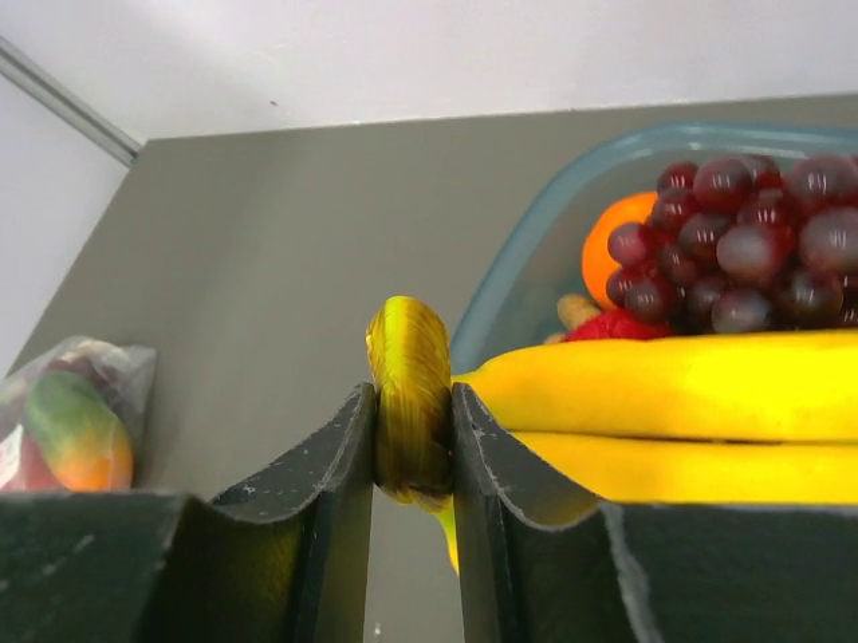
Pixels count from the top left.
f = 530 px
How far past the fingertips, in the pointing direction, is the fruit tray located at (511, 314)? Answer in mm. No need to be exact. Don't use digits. One hundred ten millimetres.
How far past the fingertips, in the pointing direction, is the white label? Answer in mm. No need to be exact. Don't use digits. One hundred seven millimetres.
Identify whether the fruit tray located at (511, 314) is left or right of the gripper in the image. Right.
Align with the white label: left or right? Left.
